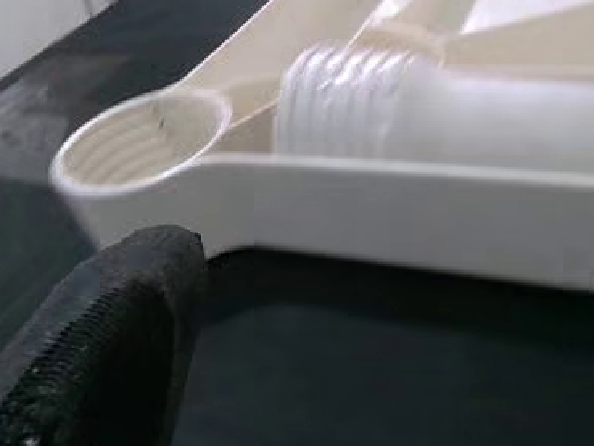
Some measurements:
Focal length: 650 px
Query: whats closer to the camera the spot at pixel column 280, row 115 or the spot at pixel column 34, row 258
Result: the spot at pixel column 280, row 115
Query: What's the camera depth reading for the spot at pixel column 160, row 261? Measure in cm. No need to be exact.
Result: 9 centimetres
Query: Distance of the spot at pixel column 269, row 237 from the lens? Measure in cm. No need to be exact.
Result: 21 centimetres
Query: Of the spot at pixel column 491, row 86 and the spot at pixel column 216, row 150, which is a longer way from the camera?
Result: the spot at pixel column 216, row 150
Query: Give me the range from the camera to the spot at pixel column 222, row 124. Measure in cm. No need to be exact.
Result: 21 centimetres
